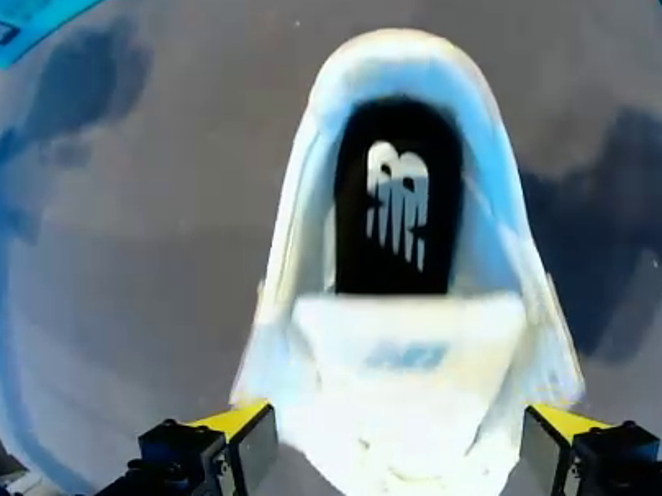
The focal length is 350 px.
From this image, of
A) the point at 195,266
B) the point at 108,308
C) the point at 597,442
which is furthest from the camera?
the point at 108,308

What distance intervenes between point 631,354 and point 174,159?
359 mm

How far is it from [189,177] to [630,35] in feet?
1.11

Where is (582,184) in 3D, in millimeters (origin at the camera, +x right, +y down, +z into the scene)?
(154, -45, 172)

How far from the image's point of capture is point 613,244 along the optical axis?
0.562ft

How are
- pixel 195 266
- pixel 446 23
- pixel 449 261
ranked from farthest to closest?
pixel 195 266, pixel 446 23, pixel 449 261

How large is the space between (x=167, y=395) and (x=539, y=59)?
0.36 meters

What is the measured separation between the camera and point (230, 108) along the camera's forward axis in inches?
8.18

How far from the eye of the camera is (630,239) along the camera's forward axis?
0.17 metres

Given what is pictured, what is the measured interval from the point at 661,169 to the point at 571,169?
0.09m

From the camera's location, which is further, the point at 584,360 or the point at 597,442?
the point at 584,360

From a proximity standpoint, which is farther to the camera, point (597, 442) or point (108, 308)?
point (108, 308)

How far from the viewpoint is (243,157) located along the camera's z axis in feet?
0.69

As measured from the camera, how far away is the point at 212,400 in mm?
233

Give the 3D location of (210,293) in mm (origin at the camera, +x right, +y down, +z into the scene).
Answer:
(-82, 29, 223)

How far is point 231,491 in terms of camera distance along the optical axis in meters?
0.07

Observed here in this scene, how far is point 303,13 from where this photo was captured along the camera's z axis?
19.3 centimetres

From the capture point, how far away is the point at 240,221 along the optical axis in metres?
0.21

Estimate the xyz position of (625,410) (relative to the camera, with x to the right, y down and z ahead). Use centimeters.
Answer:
(22.8, 12.7, 17.6)

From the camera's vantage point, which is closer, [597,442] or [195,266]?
[597,442]

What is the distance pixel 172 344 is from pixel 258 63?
20.4 cm

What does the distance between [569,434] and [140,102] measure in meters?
0.31

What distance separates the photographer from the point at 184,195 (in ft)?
0.72
